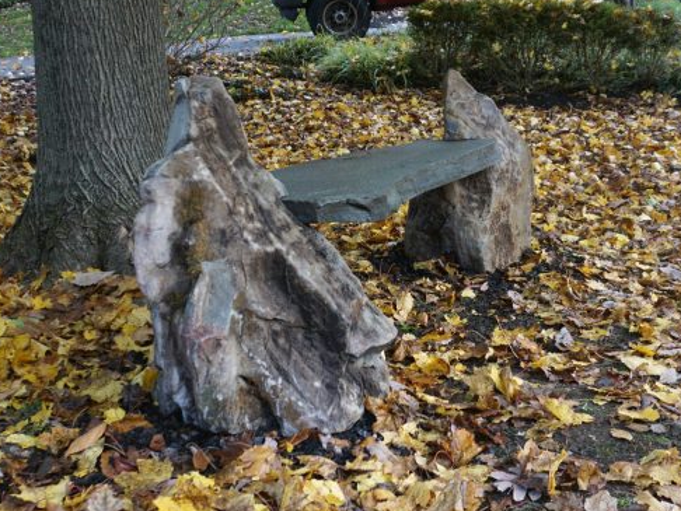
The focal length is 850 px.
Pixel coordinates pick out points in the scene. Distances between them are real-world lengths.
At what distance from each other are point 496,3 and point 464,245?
191 inches

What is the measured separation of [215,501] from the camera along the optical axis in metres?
2.46

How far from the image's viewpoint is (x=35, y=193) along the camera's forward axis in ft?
13.8

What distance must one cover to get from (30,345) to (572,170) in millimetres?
4761

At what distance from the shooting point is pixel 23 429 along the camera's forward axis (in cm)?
287

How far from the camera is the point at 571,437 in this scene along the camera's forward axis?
309 centimetres

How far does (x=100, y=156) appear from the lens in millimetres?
4139

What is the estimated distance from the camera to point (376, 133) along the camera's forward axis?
297 inches

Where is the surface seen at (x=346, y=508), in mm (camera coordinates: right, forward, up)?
(16, 2564, -743)

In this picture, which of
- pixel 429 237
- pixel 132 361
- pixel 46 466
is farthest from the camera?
pixel 429 237

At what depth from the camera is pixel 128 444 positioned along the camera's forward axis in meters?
2.78

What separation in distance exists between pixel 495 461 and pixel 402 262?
195cm

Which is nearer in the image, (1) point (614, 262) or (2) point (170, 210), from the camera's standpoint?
(2) point (170, 210)

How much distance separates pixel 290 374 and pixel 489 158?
6.47 ft

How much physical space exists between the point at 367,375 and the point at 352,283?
1.10 feet

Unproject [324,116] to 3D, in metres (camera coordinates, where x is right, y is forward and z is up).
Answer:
(-0.16, 8.04, 1.32)

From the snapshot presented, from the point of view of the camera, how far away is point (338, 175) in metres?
3.78

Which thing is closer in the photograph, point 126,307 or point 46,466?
point 46,466

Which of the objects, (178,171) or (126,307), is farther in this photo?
(126,307)

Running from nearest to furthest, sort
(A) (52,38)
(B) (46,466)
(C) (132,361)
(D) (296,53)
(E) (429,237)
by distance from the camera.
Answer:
1. (B) (46,466)
2. (C) (132,361)
3. (A) (52,38)
4. (E) (429,237)
5. (D) (296,53)

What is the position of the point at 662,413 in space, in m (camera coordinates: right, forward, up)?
(1.18, 3.27, -0.58)

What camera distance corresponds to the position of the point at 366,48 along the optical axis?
364 inches

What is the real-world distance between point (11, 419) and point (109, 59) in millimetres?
1894
